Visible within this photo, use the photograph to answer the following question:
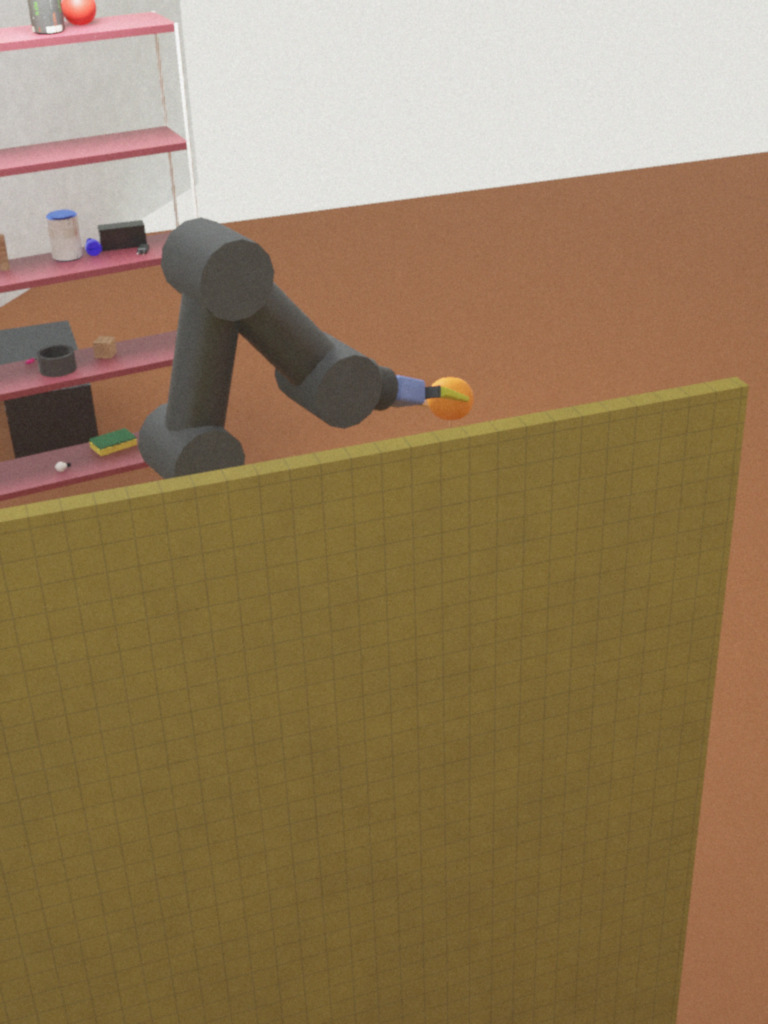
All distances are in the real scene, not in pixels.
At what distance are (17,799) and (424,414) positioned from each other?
330.3 cm

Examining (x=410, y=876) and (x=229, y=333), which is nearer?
(x=410, y=876)

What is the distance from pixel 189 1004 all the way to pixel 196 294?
0.87 meters

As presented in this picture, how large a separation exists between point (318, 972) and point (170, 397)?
810 mm

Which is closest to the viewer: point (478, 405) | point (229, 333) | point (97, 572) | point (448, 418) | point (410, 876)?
point (97, 572)

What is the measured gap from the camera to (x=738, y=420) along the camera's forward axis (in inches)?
45.62

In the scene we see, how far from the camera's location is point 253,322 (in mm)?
1769

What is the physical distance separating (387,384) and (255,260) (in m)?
0.30

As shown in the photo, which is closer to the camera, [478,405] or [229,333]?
[229,333]

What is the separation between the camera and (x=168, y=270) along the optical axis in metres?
1.76

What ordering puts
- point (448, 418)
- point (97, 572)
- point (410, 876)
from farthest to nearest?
point (448, 418)
point (410, 876)
point (97, 572)

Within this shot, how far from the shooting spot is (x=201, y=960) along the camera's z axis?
1.26 meters

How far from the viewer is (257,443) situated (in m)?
4.19

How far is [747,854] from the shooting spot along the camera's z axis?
2597 millimetres

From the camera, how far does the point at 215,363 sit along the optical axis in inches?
69.62

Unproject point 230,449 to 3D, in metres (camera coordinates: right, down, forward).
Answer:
(-0.208, -0.085, 1.817)

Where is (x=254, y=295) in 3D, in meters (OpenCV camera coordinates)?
(-0.168, -0.281, 1.739)

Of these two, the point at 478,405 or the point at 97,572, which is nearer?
the point at 97,572

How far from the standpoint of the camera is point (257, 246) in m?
1.71

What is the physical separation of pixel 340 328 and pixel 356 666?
3.92m

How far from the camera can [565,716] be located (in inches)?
49.60

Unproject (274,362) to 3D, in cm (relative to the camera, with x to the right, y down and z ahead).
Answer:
(-14.9, -20.4, 182.4)

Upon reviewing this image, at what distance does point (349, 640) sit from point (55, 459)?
2535mm
